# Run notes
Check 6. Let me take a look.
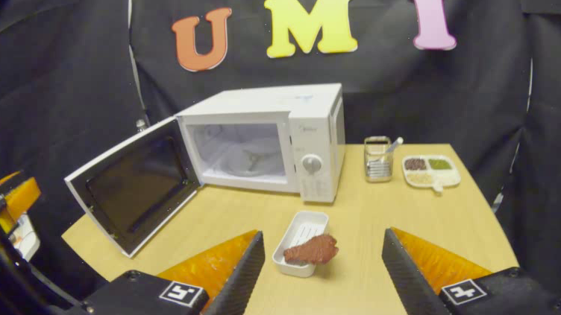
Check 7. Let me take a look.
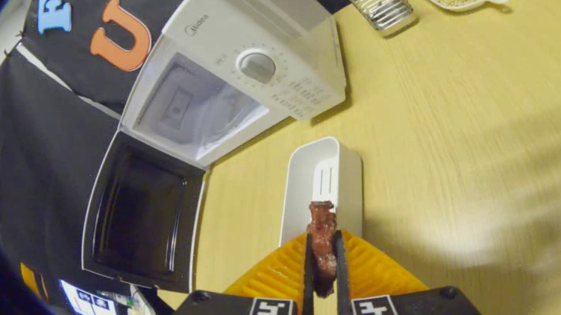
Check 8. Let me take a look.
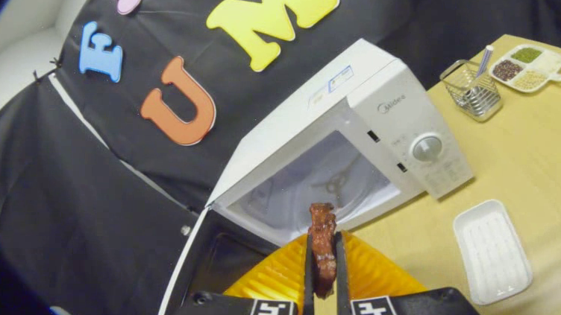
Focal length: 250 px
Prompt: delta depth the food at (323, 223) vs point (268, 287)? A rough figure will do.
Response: Measured from the camera, the food at (323, 223) sits behind point (268, 287) by 5 cm.

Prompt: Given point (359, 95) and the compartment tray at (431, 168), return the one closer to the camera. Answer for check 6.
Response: The nearer to the camera, of point (359, 95) and the compartment tray at (431, 168), is the compartment tray at (431, 168).

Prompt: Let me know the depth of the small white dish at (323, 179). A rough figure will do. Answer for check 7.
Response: The small white dish at (323, 179) is at a depth of 27 cm.

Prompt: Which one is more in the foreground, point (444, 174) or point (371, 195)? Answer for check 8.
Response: Of point (444, 174) and point (371, 195), the camera is closer to point (444, 174).

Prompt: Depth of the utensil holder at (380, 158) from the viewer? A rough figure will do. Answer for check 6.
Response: The camera depth at the utensil holder at (380, 158) is 60 cm.

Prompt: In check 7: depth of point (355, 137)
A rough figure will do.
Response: From the lens, point (355, 137) is about 28 cm away.

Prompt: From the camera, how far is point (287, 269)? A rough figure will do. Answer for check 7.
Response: Relative to the camera, point (287, 269) sits at a depth of 10 cm.

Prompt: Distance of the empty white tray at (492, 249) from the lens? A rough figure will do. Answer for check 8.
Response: The range from the camera to the empty white tray at (492, 249) is 18 cm.

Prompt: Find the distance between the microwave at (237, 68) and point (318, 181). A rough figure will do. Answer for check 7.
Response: Between the microwave at (237, 68) and point (318, 181), the distance is 18 cm.

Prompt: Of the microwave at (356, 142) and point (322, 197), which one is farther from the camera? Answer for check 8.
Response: Comparing point (322, 197) with the microwave at (356, 142), the object at greater depth is point (322, 197).

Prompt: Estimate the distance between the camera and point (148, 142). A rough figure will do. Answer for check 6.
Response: Point (148, 142) lies at roughly 52 cm from the camera.

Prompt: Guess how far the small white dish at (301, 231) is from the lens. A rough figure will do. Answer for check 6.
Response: Measured from the camera, the small white dish at (301, 231) is 46 cm away.

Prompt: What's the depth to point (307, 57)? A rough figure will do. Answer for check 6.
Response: From where the picture was taken, point (307, 57) is about 84 cm away.

